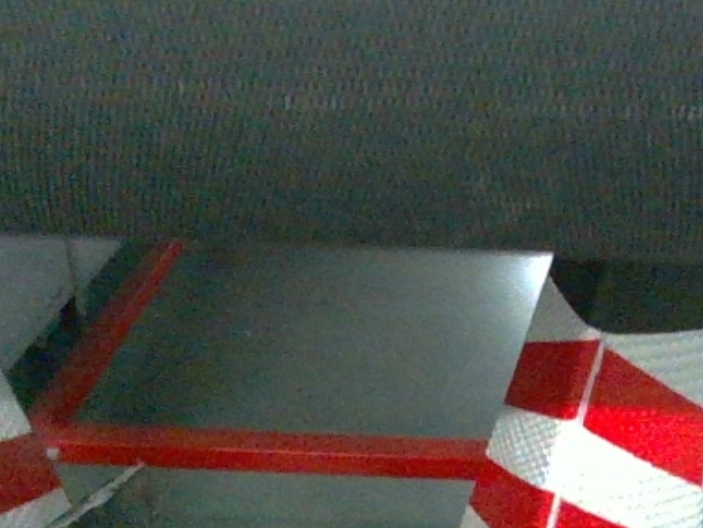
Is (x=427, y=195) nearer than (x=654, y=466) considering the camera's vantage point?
Yes

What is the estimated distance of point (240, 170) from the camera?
0.494 feet

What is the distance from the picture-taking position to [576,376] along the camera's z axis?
51.7 cm

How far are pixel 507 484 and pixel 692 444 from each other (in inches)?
6.21

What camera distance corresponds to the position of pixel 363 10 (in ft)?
0.44

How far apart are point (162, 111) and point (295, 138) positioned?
0.081ft

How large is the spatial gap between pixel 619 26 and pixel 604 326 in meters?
0.40

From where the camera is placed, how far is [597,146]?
0.468ft

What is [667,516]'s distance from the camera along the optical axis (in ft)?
1.81

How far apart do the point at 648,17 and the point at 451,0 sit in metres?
0.03

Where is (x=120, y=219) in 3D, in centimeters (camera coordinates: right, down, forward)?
(-4.9, -0.9, 16.3)

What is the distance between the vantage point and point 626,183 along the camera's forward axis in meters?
0.15

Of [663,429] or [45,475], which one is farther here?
[45,475]

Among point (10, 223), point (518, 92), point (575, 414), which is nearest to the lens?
point (518, 92)

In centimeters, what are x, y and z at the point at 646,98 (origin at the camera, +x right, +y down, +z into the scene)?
(5.4, -3.0, 13.7)

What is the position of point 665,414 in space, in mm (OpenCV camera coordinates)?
(229, 110, 523)

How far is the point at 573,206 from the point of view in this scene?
0.15 m

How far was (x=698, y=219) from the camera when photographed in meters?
0.15

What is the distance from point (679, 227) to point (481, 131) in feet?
0.16

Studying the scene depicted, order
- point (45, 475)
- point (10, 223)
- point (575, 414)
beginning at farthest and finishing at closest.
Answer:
point (45, 475) > point (575, 414) > point (10, 223)

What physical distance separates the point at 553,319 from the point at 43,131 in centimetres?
46.9

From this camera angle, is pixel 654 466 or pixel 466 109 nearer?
pixel 466 109

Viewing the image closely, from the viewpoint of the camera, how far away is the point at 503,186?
15.1 centimetres
